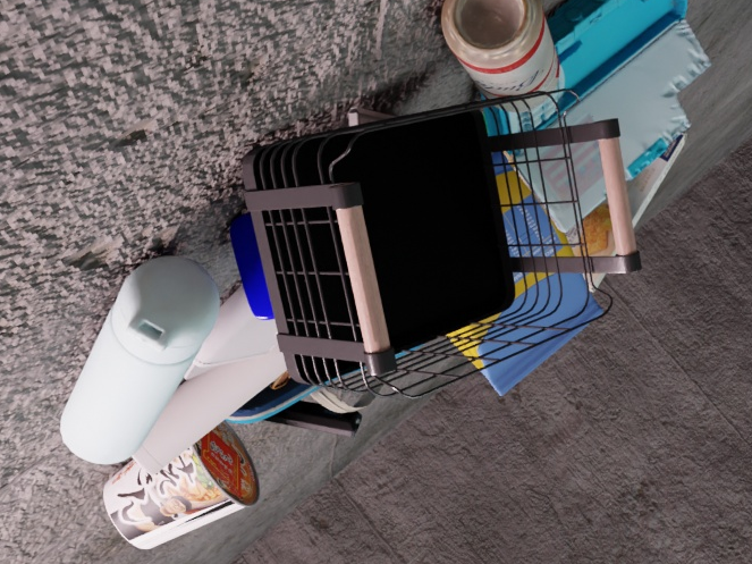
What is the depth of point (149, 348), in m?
0.714
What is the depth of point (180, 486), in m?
1.043
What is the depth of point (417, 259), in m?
0.627
